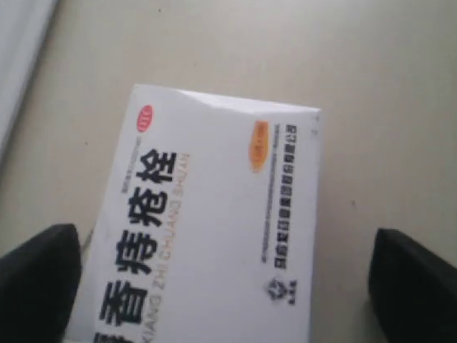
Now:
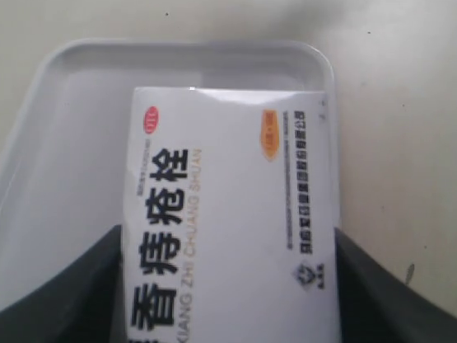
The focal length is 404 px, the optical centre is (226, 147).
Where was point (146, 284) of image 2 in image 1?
moved
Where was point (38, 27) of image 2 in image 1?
out of view
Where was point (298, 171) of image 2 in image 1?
moved
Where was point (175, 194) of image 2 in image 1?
moved
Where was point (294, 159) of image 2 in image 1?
moved
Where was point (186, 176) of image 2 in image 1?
moved
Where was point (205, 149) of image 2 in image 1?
moved
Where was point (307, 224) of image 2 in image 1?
moved
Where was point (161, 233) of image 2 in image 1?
moved
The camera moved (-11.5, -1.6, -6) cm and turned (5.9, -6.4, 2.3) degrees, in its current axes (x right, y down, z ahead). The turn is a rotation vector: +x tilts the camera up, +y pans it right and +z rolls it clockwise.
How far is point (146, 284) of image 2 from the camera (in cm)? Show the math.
Match in image 1: it moved, so can't triangulate
Depth ≈ 9.3 cm
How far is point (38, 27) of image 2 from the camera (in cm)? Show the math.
Match in image 1: out of view, so can't triangulate
Depth ≈ 31.2 cm
